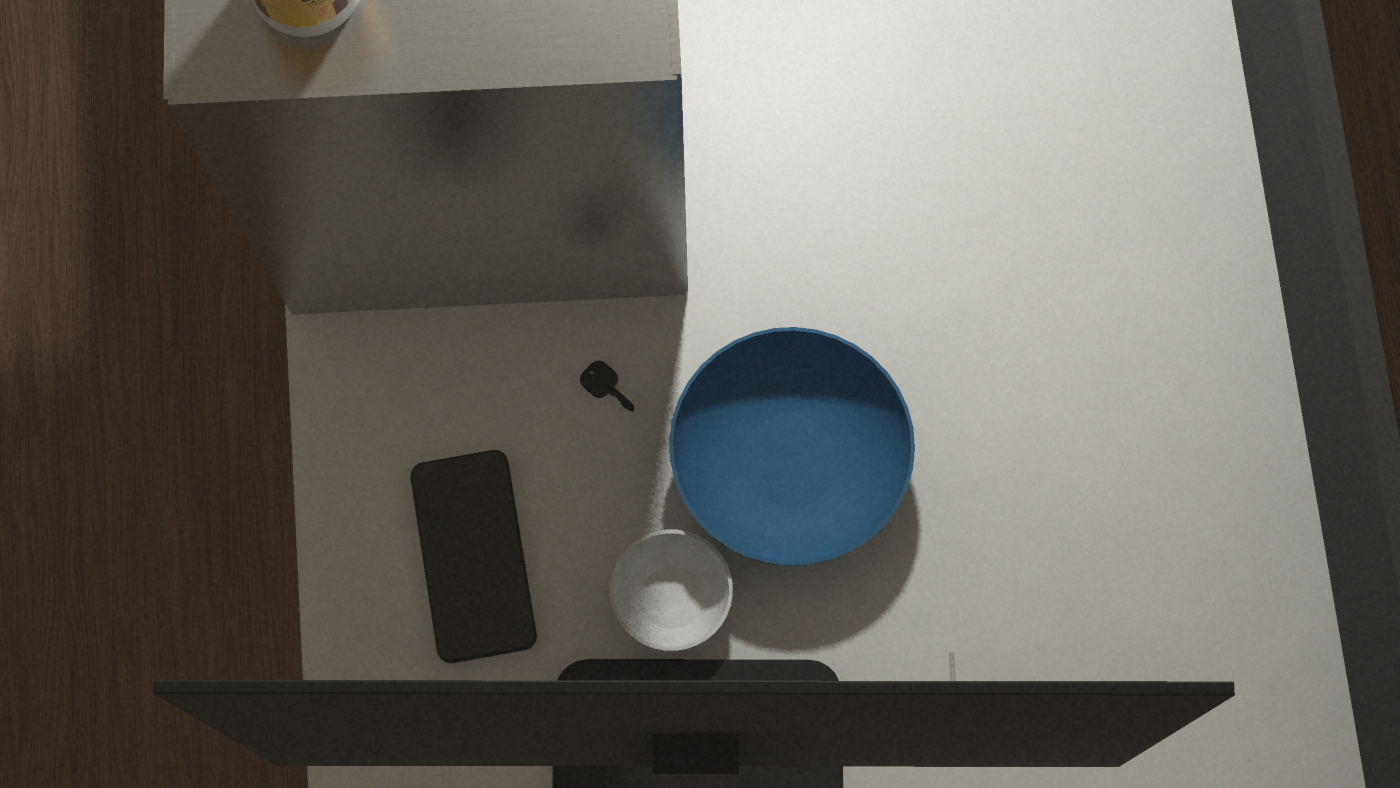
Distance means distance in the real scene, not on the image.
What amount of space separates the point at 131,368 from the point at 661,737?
1182 millimetres

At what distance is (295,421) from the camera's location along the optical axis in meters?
1.80

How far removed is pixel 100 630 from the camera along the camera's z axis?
2373 millimetres

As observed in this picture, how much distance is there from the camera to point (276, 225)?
1.62m

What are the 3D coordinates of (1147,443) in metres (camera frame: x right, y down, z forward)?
(0.354, 0.039, 1.793)

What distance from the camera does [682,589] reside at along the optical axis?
5.772 feet

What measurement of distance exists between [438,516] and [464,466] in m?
0.04

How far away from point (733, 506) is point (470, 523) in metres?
0.21

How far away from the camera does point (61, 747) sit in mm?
2341

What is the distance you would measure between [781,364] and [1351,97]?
3.400 ft

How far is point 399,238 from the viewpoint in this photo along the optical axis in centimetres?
166.3

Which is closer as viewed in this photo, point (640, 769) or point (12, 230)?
point (640, 769)

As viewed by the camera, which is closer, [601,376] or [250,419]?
[601,376]

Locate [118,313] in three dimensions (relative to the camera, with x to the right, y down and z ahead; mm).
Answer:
(-632, -87, 2465)

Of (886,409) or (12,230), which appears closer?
(886,409)

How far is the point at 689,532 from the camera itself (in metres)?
1.74

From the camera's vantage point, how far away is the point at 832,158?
1858mm

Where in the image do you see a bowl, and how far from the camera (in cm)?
(671, 590), 175.9 cm
